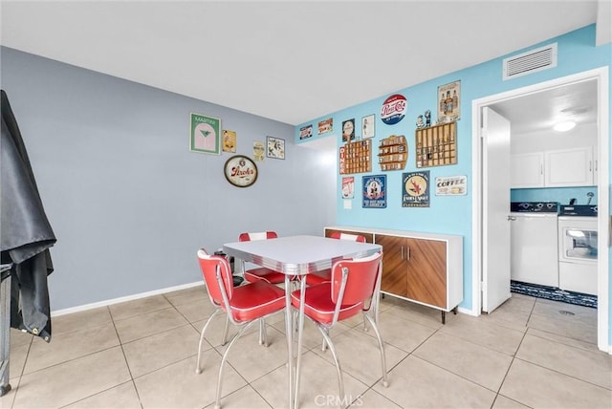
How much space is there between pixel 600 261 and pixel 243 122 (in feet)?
13.8

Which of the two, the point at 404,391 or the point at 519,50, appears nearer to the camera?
the point at 404,391

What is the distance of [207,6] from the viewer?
1.87 metres

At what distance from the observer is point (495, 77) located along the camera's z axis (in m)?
2.48

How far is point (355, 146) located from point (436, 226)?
1.56m

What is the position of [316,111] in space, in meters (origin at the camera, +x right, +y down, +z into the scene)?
(0.16, -1.46, 3.97)

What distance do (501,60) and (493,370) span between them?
8.83 ft

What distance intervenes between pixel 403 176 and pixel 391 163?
22 cm

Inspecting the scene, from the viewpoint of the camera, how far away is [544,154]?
373cm

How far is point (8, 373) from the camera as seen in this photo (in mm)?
1569

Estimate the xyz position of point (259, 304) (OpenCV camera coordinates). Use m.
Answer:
(-0.28, 0.60, 1.53)

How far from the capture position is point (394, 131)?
127 inches

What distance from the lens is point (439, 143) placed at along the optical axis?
2.83m

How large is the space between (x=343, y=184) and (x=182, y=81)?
2.52m

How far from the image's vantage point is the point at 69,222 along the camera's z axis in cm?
267

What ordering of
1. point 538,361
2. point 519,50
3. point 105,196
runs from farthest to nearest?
point 105,196
point 519,50
point 538,361

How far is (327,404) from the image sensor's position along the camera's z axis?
4.77 feet

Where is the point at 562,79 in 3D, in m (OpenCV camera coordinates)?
(2.16, -1.05, 2.13)

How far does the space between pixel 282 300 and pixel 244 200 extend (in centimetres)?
260

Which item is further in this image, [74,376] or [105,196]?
[105,196]

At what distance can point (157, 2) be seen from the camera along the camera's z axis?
184cm

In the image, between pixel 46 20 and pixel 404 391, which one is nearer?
pixel 404 391

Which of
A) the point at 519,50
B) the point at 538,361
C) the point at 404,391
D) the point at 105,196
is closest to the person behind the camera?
the point at 404,391
